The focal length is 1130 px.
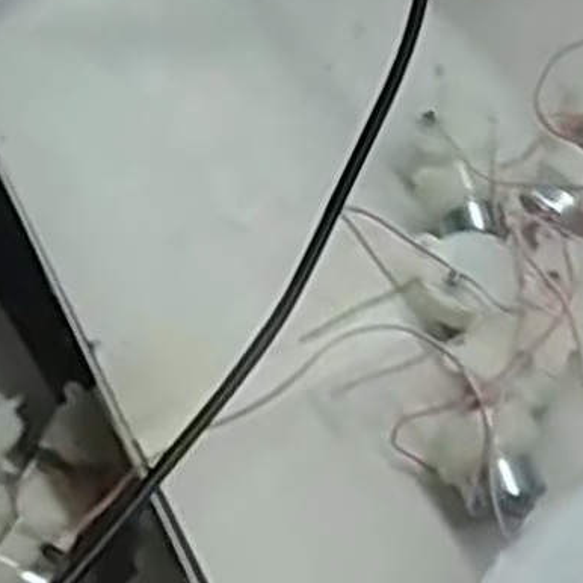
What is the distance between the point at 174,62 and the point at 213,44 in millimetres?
19

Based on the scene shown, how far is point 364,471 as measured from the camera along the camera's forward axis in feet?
1.194

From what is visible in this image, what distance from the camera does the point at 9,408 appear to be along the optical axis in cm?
52.8

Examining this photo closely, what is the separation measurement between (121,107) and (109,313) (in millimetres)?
96

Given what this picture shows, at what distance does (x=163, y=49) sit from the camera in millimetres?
480

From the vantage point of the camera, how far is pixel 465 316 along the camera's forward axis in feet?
1.191

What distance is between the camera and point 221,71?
1.548 feet

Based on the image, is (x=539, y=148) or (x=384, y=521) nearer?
(x=384, y=521)

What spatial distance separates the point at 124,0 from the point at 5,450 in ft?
0.670

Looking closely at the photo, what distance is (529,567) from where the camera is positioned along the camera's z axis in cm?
26.0

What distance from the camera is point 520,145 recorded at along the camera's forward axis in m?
0.411

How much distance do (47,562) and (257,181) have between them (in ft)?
0.592

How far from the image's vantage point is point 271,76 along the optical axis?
46.7cm

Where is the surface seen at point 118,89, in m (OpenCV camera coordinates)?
(-0.071, -0.083, 0.468)

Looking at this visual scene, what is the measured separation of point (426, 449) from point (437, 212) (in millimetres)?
86

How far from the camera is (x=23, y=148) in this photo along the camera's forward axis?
0.461 metres

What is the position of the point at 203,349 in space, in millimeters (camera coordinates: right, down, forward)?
(-30, 19, 402)

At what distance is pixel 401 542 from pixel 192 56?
227 mm

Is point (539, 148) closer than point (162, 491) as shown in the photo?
No

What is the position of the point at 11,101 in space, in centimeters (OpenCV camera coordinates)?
(-11.6, -7.9, 47.5)
